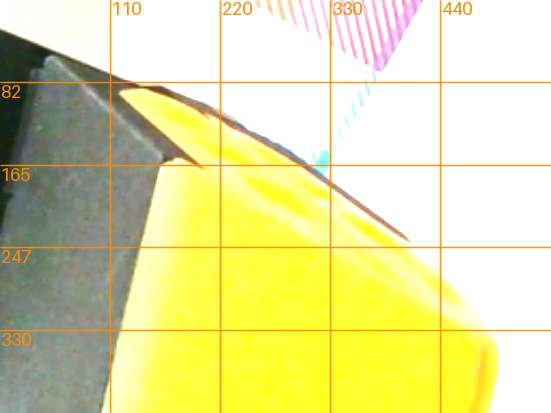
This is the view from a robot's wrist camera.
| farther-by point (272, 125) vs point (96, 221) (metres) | 0.551 |
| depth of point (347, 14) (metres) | 0.596 |
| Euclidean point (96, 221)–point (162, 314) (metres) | 0.017 |
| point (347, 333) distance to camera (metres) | 0.068 |
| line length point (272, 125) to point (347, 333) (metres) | 0.567 |
